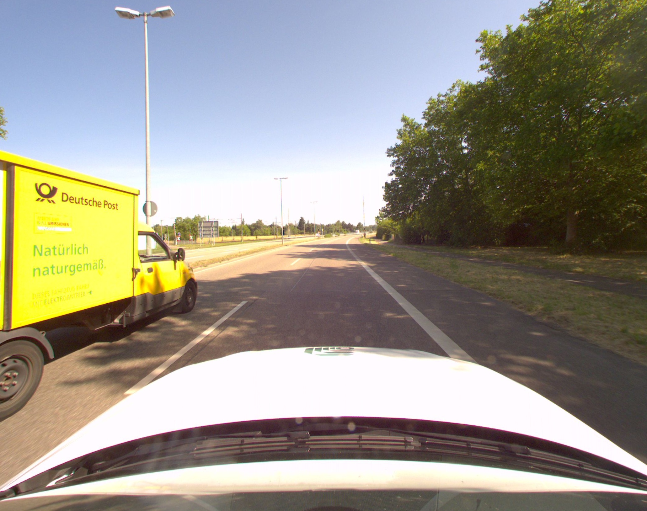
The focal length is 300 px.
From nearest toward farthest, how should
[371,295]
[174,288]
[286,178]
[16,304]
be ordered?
1. [16,304]
2. [174,288]
3. [371,295]
4. [286,178]

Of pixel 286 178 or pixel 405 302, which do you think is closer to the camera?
pixel 405 302

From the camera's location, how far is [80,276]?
131 inches

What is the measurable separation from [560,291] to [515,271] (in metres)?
4.52

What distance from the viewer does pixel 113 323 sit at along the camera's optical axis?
4059 millimetres

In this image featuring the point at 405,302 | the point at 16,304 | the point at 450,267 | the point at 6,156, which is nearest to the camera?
the point at 6,156

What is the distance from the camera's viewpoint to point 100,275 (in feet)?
12.4

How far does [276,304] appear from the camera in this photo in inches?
269

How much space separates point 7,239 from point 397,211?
3214 centimetres

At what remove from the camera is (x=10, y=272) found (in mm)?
2626

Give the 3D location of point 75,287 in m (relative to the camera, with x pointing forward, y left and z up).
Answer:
(3.30, 2.64, -0.33)

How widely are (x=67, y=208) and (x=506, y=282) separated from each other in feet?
32.6

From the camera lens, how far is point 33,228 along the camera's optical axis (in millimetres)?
2794

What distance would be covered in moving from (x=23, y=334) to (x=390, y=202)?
3336cm

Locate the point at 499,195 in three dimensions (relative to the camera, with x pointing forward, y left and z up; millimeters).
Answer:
(17239, -10209, 3455)

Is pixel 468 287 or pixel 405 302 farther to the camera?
pixel 468 287

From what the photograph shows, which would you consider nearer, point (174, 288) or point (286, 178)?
point (174, 288)

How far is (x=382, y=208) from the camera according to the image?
35.0m

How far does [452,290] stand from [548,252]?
1890cm

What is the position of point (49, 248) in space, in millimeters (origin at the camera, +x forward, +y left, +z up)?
(2982, 2660, 70)

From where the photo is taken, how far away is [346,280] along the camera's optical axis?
9.90m

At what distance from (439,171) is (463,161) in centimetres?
269

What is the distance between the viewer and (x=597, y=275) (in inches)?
437
